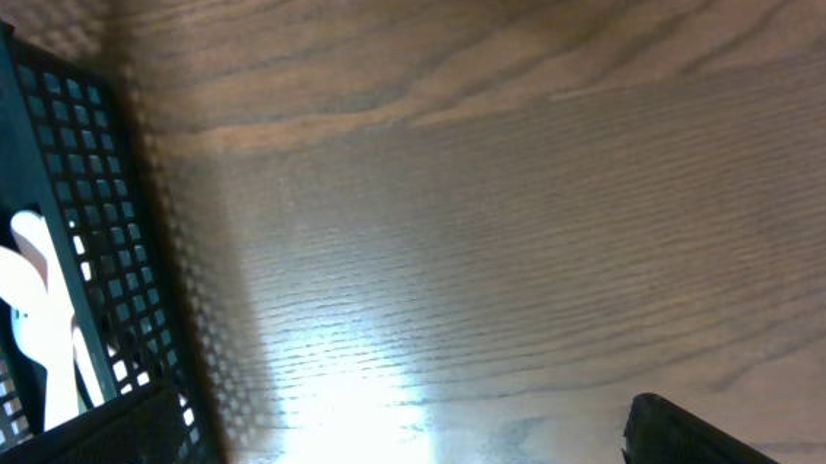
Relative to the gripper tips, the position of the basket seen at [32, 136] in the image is higher.
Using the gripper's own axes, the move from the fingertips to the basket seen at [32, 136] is 146 millimetres left, 36 millimetres up and 115 millimetres forward.
